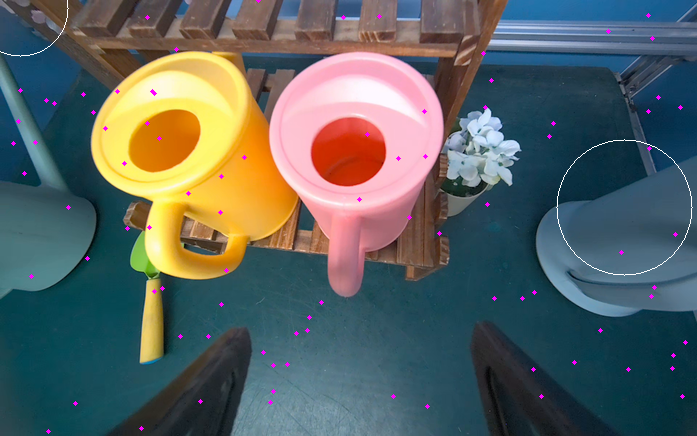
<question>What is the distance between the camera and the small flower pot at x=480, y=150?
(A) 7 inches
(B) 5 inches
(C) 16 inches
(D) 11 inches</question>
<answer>D</answer>
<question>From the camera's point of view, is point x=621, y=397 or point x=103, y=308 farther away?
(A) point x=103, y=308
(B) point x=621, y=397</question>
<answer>A</answer>
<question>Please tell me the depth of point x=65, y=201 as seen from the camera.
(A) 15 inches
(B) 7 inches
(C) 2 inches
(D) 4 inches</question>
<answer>A</answer>
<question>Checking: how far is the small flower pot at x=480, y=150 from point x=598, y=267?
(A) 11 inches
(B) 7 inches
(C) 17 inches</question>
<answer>B</answer>
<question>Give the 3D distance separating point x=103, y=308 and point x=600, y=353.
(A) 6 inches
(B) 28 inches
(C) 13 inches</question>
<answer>B</answer>
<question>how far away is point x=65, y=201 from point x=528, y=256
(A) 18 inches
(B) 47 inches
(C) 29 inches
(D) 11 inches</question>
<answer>C</answer>
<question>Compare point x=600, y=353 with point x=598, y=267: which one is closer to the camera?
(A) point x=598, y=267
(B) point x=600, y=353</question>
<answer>A</answer>
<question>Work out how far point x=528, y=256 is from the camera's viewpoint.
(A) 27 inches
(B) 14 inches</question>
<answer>B</answer>
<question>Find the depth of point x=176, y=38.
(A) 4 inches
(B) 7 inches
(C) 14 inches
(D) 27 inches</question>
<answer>B</answer>
